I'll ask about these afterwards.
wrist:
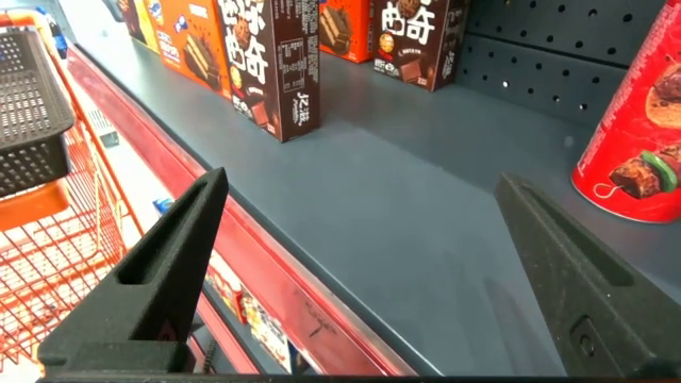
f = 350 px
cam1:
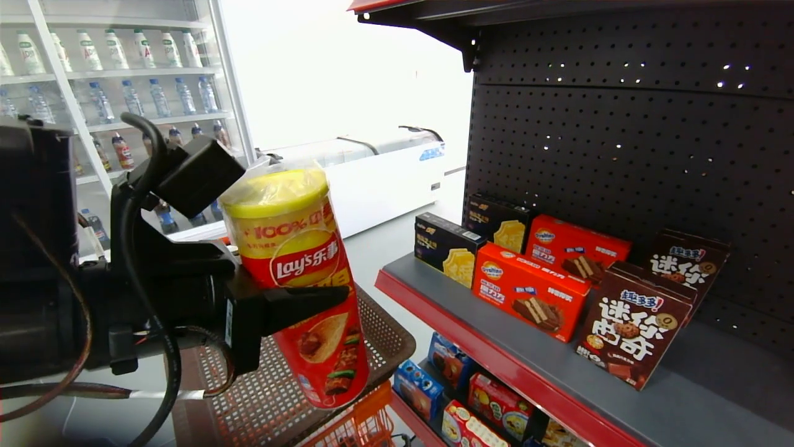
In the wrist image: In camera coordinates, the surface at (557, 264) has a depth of 9.0cm.
